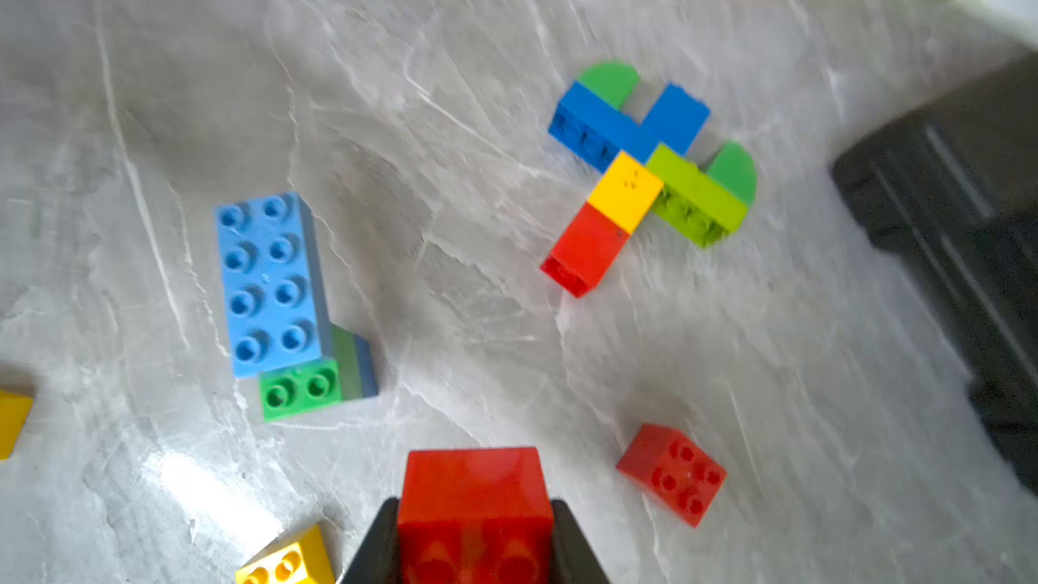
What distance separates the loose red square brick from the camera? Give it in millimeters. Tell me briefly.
Roughly 201 millimeters from the viewpoint.
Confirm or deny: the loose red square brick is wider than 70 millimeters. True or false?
false
